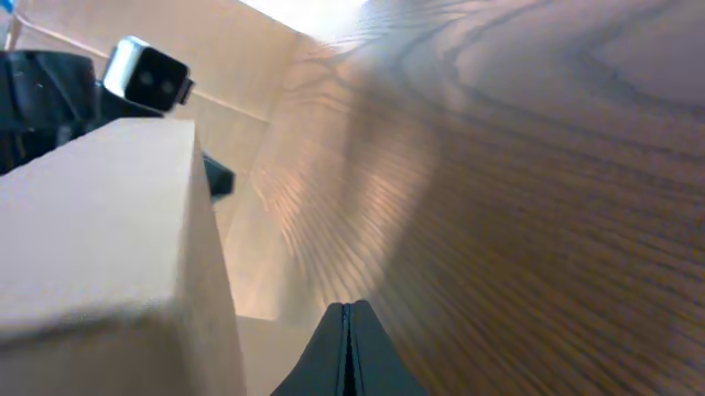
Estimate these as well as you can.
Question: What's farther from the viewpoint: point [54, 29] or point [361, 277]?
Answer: Point [54, 29] is the more distant one.

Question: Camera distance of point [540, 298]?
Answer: That's 16.4 cm.

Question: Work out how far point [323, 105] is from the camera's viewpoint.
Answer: It's about 51.3 cm away.

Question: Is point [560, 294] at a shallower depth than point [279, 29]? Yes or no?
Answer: yes

